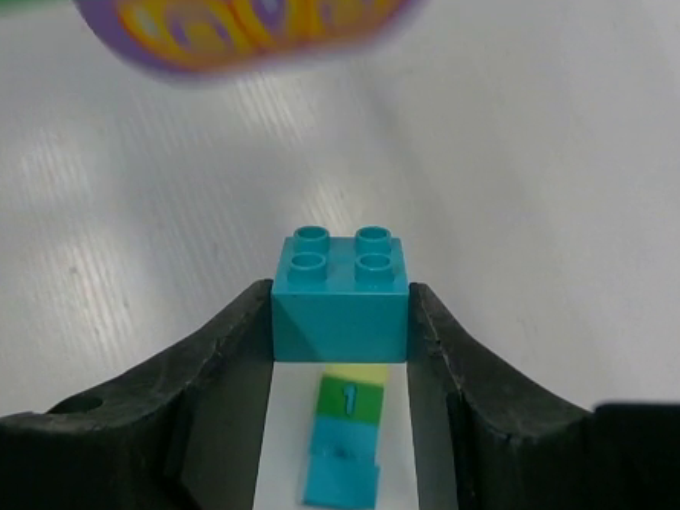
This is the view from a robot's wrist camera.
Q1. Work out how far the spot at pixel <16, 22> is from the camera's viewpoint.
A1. 34.0 centimetres

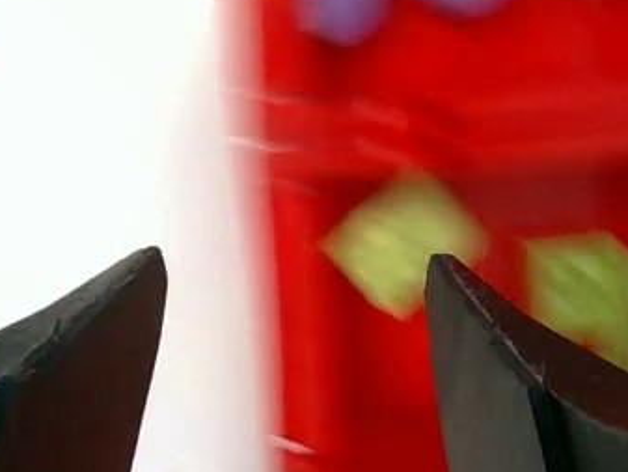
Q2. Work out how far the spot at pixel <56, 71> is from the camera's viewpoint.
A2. 27.0 centimetres

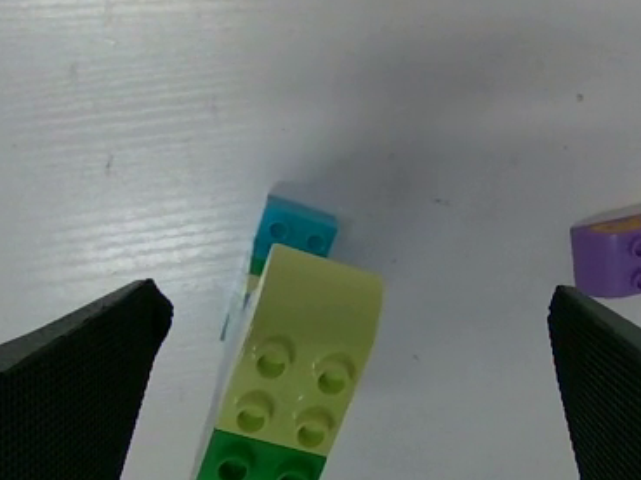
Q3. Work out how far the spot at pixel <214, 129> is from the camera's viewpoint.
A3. 28.6 centimetres

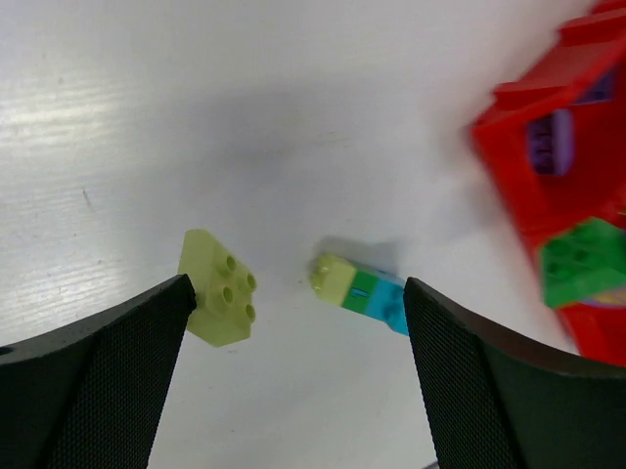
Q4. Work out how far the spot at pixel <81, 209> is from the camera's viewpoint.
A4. 23.9 centimetres

